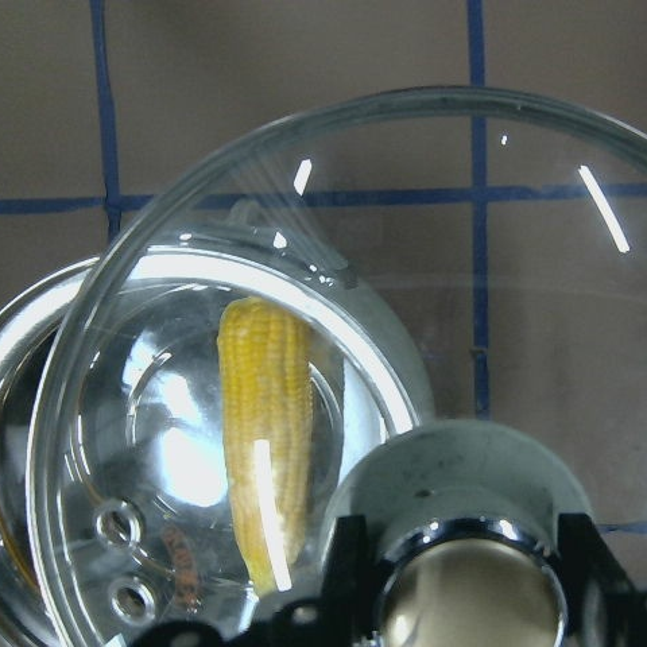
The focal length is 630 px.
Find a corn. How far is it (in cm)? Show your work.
Location: (264, 344)
Endpoints: (224, 448), (309, 444)
Size in the image = √((309 - 224)² + (448 - 444)²) = 85 px
Physical size ≈ 4.1 cm
Distance from the camera = focal length · physical size / size in the image = 630 · 4.1 / 85 = 30.4 cm
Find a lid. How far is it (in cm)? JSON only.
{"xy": [554, 276], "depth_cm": 41.6}
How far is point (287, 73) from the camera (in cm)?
39.4
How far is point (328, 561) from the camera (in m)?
0.129
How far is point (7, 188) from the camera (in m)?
0.402
